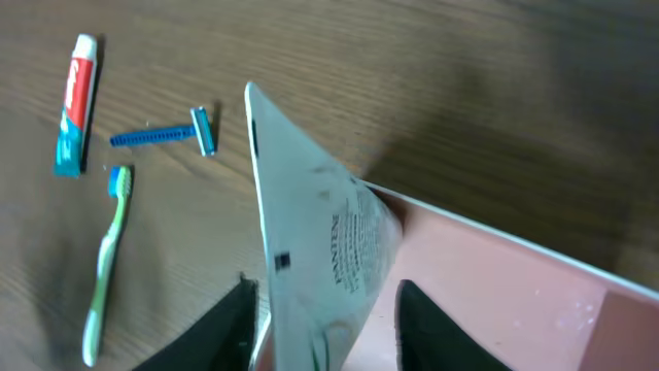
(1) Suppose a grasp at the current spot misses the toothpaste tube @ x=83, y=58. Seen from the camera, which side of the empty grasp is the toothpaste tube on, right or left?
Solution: Left
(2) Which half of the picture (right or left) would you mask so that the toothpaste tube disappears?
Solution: Left
